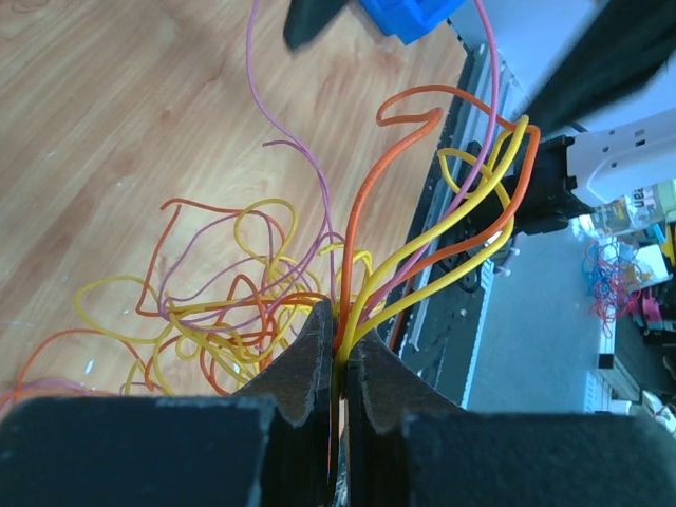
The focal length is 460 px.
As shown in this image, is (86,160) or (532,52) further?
(532,52)

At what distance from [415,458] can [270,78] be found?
407 mm

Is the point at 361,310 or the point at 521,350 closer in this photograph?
the point at 361,310

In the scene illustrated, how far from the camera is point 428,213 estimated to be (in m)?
0.53

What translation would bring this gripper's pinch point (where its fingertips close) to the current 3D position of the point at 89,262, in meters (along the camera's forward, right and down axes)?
(0.130, -0.152, -0.013)

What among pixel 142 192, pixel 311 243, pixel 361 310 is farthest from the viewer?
pixel 311 243

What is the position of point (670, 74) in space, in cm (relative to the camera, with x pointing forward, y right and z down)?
(64.6, 47.9, -25.8)

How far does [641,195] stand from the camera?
2.573 ft

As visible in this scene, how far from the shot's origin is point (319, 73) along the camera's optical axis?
1.446 ft

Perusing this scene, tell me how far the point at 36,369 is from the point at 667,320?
450.8 cm

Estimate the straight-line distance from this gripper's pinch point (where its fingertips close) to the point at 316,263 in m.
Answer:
0.26

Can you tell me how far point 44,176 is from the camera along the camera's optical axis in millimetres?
269

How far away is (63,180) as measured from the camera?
27.6 cm

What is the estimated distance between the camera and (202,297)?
325 millimetres

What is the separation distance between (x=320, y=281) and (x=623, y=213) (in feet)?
2.23

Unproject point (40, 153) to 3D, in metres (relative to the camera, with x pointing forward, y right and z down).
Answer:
(0.269, -0.175, -0.059)

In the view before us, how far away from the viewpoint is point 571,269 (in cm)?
79.6

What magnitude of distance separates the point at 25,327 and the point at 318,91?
1.015ft

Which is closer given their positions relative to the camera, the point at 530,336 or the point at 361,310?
the point at 361,310

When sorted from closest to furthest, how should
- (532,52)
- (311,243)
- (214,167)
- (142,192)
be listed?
1. (142,192)
2. (214,167)
3. (311,243)
4. (532,52)

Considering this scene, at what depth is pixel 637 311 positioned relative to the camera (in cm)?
363.0

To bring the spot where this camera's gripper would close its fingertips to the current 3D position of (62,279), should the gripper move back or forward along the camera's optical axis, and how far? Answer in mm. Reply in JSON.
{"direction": "forward", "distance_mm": 118}

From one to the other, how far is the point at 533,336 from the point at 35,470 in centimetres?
70.5

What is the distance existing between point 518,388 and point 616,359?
1.104 feet

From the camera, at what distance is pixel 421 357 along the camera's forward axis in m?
0.48

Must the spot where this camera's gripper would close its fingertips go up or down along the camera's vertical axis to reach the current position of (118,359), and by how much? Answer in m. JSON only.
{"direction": "down", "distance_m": 0.047}

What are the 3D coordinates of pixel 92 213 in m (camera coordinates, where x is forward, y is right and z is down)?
(0.284, -0.152, -0.025)
